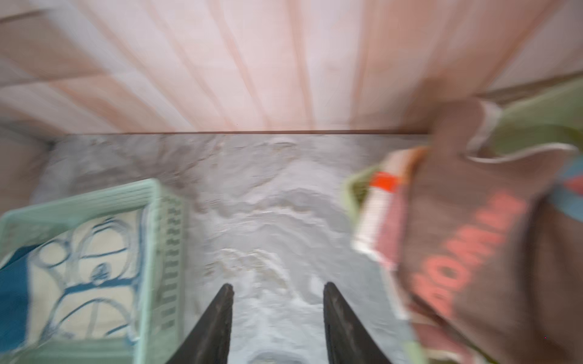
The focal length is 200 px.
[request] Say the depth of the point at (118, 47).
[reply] It's about 25.3 cm away.
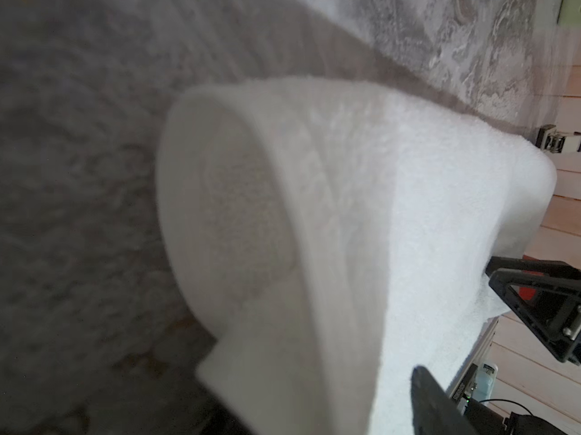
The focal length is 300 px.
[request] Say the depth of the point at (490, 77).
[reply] It's about 18.1 cm away.
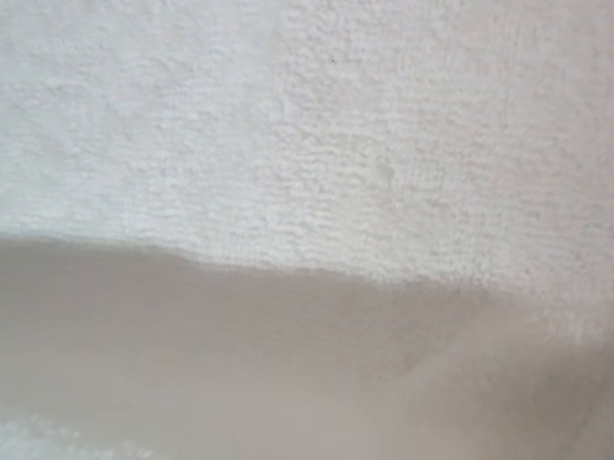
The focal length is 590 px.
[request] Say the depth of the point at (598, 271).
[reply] It's about 9.2 cm away.
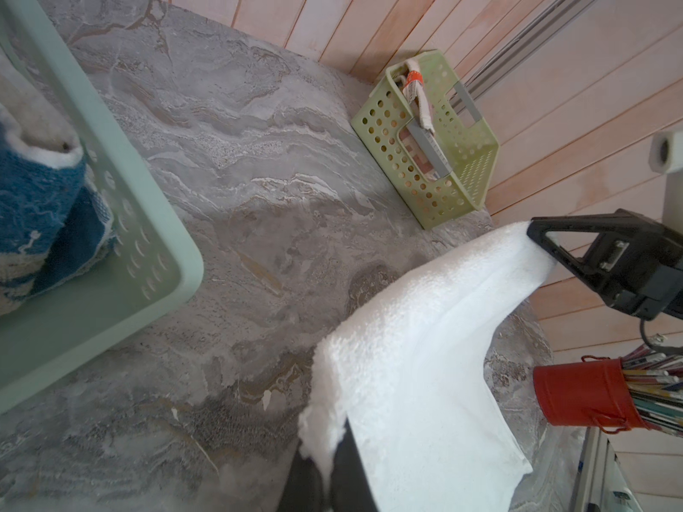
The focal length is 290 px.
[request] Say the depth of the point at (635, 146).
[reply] It's about 55.4 cm away.
